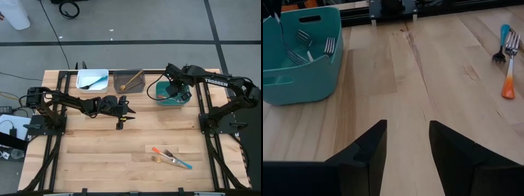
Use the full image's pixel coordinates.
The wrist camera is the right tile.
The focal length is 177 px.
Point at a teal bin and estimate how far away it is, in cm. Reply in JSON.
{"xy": [291, 71], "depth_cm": 21.5}
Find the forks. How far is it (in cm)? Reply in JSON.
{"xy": [511, 60], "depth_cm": 31.1}
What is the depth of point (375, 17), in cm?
43.5
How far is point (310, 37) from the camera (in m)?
0.377
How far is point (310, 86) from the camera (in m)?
0.244
